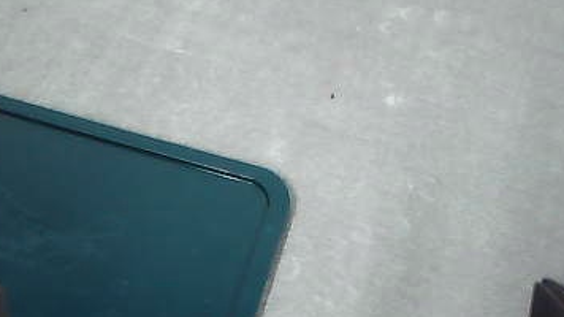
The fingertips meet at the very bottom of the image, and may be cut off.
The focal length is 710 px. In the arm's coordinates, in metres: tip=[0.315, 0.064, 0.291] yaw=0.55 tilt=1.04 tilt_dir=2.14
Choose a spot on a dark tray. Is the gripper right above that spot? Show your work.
Dark tray: at (34, 246)
Spot straight below the gripper: below the image
Error right in the image ≈ -0.137 m
Error up in the image ≈ 0.145 m
Image right, in the arm's axes = (cos(yaw), sin(yaw)) = (cos(0.55), sin(0.55)) = (0.853, 0.523)
Image up, in the arm's axes = (-sin(yaw), cos(yaw)) = (-0.523, 0.853)
Move = error right × image right + error up × image up = -0.137 × (0.853, 0.523) + 0.145 × (-0.523, 0.853) = (-0.193, 0.052) m
Target = tip + move = (0.315, 0.064) + (-0.193, 0.052) = (0.122, 0.116) m
Length of the move = √((-0.193)² + 0.052²) = 0.200 m
Lined up (within 0.02 m)? 0.200 ≥ 0.02, so no
